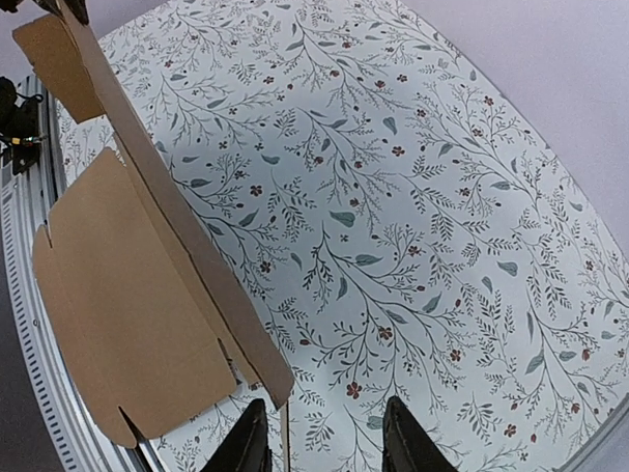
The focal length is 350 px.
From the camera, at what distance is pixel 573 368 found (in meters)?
0.36

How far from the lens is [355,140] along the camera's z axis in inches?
18.86

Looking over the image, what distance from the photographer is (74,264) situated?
409 mm

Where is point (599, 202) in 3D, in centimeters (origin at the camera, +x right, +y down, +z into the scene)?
(43.1, -4.9, 41.3)

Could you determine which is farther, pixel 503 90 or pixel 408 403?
pixel 503 90

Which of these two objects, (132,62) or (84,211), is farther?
(132,62)

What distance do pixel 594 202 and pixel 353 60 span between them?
17.67 inches

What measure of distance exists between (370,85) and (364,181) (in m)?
0.17

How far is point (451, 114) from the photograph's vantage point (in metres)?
0.49

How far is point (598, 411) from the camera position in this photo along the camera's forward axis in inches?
13.18

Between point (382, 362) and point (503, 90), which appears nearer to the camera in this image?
point (382, 362)

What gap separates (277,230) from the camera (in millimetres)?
443

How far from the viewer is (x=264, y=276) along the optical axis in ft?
1.39

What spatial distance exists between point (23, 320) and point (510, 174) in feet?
2.54

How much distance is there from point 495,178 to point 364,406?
1.144 feet

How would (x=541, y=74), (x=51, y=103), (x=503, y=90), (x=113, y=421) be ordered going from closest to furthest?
(x=113, y=421), (x=541, y=74), (x=503, y=90), (x=51, y=103)

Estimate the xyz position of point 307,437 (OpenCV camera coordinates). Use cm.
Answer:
(-0.9, 23.0, 36.1)

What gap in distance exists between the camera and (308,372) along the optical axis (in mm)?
386

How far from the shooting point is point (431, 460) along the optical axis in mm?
60

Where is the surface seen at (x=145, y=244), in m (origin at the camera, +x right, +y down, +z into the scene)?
(-0.202, 0.010, 0.390)

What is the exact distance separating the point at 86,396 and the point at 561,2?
80.7 cm

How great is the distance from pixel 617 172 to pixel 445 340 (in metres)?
0.34

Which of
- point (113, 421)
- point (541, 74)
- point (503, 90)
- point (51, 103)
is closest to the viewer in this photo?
point (113, 421)
